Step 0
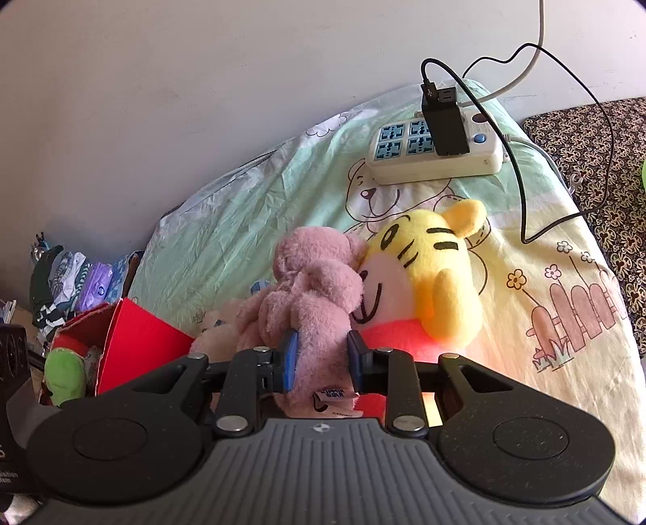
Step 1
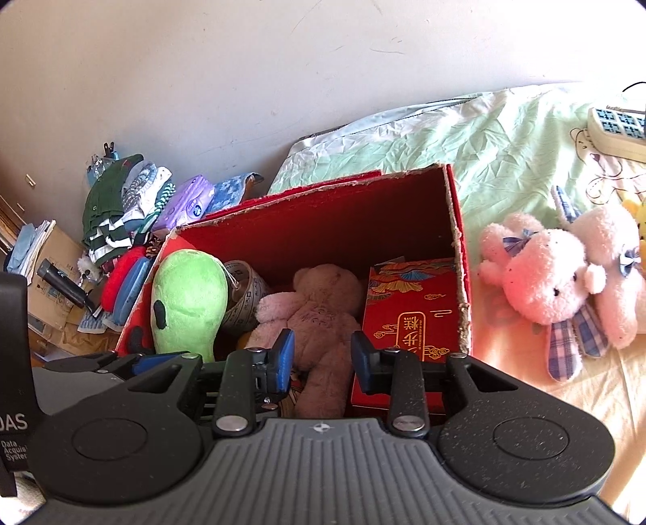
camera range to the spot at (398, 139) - 47.6 cm.
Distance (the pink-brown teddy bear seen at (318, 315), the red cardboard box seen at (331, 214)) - 8.8 cm.
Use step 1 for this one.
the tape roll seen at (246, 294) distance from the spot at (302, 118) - 46.8 cm.
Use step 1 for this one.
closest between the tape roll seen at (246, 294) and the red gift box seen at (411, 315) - The red gift box.
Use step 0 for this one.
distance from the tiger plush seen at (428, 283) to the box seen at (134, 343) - 28.7 cm.
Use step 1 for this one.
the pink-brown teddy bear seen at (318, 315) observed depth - 25.7 cm.
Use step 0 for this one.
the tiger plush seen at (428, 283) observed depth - 16.4 cm.
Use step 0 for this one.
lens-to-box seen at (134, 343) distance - 26.5 cm.
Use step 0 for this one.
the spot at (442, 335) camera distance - 15.6 cm.
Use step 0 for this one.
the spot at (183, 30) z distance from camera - 36.6 cm.
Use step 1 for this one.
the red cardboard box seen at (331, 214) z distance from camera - 25.9 cm.
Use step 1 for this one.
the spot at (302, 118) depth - 61.3 cm.
